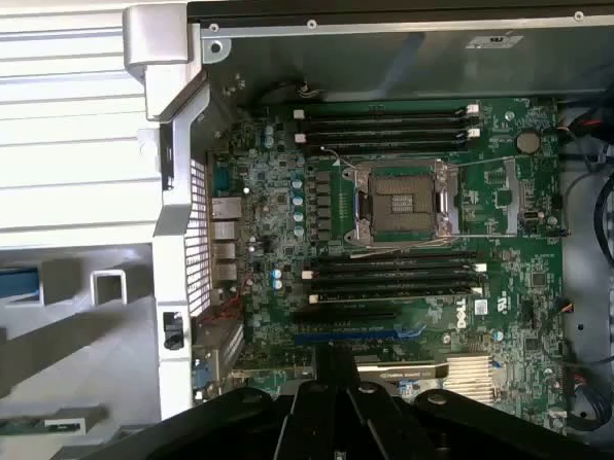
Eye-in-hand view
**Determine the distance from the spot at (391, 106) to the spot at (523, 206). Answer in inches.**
5.8 inches.

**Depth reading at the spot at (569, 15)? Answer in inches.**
8.3 inches.

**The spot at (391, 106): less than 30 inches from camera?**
Yes.

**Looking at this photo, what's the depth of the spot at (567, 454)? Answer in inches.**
3.1 inches.

